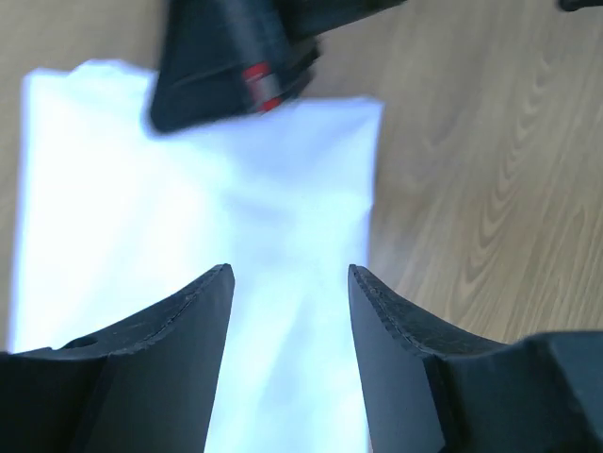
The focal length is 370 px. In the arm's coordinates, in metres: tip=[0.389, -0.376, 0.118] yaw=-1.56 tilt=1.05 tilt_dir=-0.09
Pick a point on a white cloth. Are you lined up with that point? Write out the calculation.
White cloth: at (130, 211)
Spot straight below the gripper: (269, 277)
Offset right in the picture ≈ -0.090 m
Offset up in the picture ≈ 0.042 m
Picture right, in the arm's axes = (cos(yaw), sin(yaw)) = (cos(-1.56), sin(-1.56)) = (0.011, -1.000)
Picture up, in the arm's axes = (-sin(yaw), cos(yaw)) = (1.000, 0.011)
Move = offset right × picture right + offset up × picture up = -0.090 × (0.011, -1.000) + 0.042 × (1.000, 0.011) = (0.041, 0.090) m
New position = tip + move = (0.389, -0.376) + (0.041, 0.090) = (0.430, -0.286) m
Distance to move = √(0.041² + 0.090²) = 0.099 m
Lined up (within 0.02 m)? 0.099 ≥ 0.02, so no
